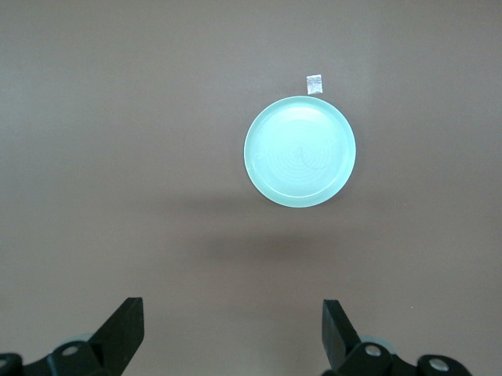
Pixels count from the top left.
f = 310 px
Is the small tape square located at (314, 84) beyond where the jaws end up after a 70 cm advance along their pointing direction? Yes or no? no
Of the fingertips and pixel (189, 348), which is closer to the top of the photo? the fingertips
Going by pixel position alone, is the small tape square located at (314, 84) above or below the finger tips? above
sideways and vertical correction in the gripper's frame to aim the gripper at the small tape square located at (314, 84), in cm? right 10.9 cm, up 20.7 cm
